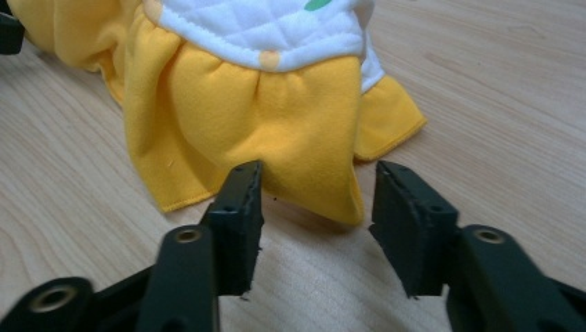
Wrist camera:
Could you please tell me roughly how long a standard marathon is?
About 42.2 kilometres.
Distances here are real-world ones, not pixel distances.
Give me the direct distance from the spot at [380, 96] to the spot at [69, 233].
Somewhere around 151mm.
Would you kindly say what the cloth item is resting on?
A light wood-grain surface.
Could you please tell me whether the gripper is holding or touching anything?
The gripper's jaws are open and right by the cloth's edge, but they don't clearly have hold of anything.
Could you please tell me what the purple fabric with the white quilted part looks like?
The fabric joined to the white quilted part is actually yellow, and it looks soft and gathered.
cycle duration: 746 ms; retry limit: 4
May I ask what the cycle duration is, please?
746 ms
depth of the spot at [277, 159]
Roughly 94mm from the viewpoint.
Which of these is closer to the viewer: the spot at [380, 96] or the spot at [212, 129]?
That's the spot at [212, 129].
